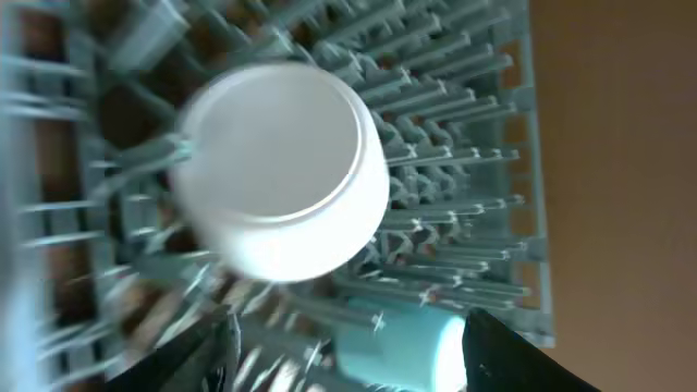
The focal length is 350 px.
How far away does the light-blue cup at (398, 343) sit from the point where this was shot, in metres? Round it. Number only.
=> 0.25
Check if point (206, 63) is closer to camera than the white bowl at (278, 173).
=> No.
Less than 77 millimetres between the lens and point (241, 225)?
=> No.
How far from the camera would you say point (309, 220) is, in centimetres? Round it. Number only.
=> 15
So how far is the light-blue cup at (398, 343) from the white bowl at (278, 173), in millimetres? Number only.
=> 160
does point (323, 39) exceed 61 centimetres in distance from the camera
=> No.
